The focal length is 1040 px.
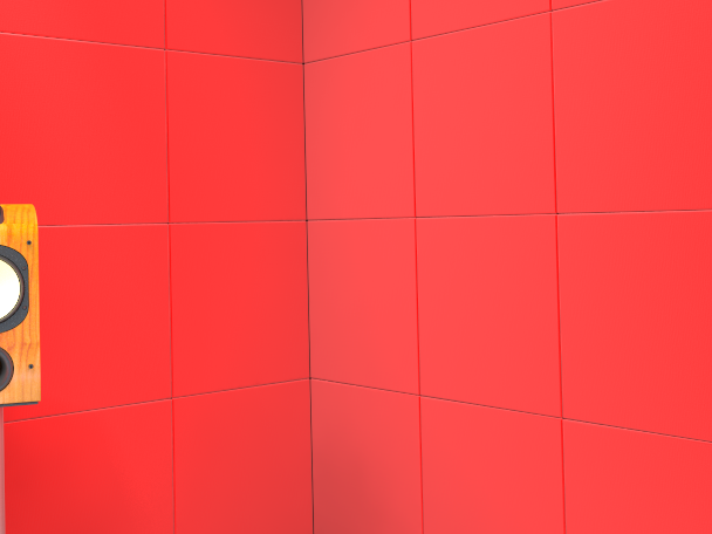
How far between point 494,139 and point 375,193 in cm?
49

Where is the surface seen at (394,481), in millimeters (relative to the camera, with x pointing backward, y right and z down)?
(-3040, 110, 617)

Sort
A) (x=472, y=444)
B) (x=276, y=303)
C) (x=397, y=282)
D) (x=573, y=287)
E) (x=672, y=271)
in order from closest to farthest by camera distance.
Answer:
(x=672, y=271) < (x=573, y=287) < (x=472, y=444) < (x=397, y=282) < (x=276, y=303)

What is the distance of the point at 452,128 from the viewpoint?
279 cm

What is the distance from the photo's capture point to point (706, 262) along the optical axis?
2.24 m

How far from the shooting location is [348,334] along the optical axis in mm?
3167

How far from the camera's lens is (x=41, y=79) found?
2.72 meters

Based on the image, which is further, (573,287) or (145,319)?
(145,319)

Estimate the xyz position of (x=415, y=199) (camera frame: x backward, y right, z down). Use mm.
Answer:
(-2921, 167, -190)

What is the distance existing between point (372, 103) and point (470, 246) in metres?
0.56

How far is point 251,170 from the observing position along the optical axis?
124 inches

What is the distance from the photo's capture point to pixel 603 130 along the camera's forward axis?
7.94 feet

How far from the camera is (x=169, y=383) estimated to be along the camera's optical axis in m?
2.99

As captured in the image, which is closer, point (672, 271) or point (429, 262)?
point (672, 271)

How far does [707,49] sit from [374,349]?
133 cm

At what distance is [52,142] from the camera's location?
274cm

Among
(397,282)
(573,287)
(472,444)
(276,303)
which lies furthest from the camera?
(276,303)

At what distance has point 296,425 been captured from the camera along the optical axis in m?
3.29

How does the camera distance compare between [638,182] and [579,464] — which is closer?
[638,182]

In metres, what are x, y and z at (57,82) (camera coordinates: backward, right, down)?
(-2.75, -0.79, -0.49)

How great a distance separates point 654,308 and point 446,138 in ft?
2.53

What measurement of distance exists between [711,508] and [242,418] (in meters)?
1.42

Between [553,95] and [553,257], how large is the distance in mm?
397
